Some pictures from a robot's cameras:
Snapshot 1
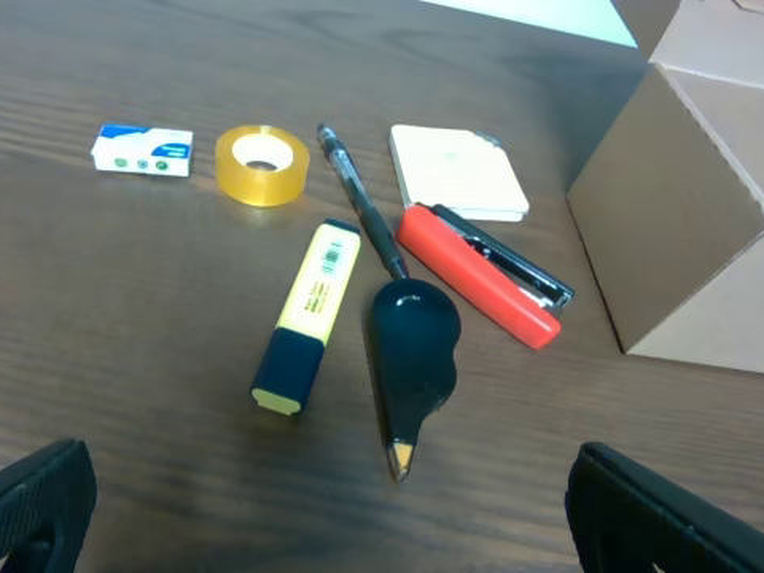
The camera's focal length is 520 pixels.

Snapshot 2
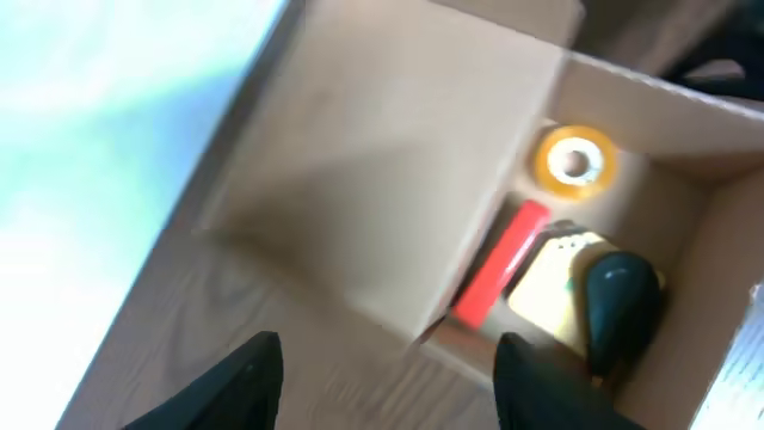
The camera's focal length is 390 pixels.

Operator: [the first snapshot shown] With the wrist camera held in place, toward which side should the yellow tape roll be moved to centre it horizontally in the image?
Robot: Right.
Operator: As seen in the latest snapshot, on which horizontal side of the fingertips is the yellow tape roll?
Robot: Right.
